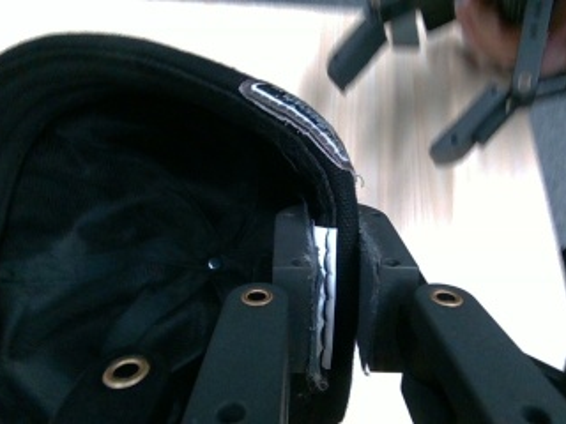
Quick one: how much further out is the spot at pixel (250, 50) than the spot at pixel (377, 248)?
about 22.7 centimeters
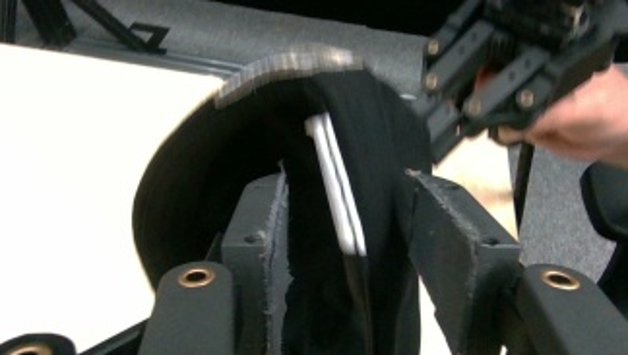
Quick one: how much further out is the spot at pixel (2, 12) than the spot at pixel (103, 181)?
about 117.8 centimeters
